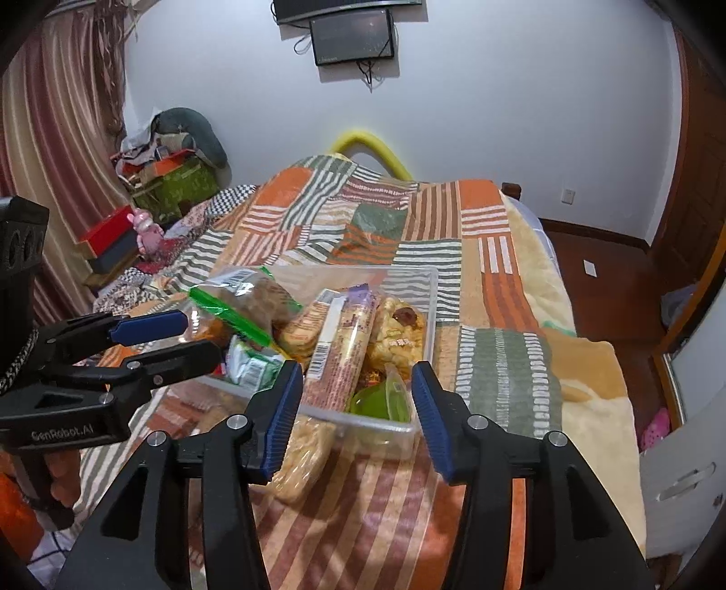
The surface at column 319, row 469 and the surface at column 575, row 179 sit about 1.85m from each other.
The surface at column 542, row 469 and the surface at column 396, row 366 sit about 0.16m from each other.
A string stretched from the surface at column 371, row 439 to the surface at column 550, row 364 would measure 0.18m.
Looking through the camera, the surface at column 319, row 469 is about 0.15m away.
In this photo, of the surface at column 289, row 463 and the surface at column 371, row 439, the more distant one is the surface at column 371, row 439.
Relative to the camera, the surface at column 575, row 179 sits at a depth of 1.15m.
